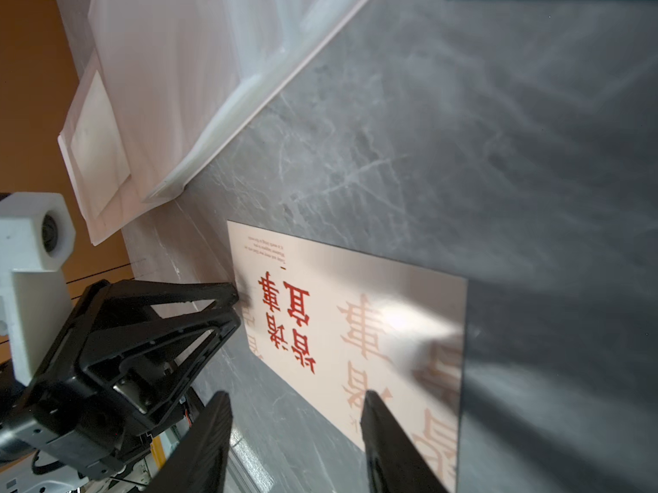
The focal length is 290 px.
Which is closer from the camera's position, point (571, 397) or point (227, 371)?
point (571, 397)

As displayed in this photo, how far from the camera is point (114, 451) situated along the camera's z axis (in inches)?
6.17

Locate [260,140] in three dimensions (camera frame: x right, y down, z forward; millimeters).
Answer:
(-33, -47, 134)

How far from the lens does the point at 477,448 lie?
0.095 m

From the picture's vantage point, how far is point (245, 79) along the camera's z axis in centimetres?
10.5

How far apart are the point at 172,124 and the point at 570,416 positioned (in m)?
0.202

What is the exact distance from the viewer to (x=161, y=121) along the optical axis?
0.170 meters

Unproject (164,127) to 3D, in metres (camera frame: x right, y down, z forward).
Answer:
(-0.103, -0.069, 0.168)

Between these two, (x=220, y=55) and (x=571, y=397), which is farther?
(x=220, y=55)

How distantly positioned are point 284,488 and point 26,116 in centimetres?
71.7

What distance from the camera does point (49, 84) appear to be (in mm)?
491

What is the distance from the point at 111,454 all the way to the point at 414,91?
22.7cm

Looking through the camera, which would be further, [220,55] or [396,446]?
[220,55]

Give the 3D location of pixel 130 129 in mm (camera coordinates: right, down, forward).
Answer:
(-153, -84, 204)

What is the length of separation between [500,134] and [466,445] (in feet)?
0.287

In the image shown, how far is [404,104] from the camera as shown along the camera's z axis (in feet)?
0.270

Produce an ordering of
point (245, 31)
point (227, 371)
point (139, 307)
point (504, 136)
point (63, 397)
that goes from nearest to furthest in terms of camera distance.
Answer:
1. point (504, 136)
2. point (245, 31)
3. point (63, 397)
4. point (139, 307)
5. point (227, 371)

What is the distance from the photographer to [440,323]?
0.093m

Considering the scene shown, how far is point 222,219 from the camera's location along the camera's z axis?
187 millimetres

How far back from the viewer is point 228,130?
0.458 feet

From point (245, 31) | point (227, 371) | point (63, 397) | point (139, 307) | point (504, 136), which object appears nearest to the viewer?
point (504, 136)

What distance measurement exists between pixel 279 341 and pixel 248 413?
127 millimetres
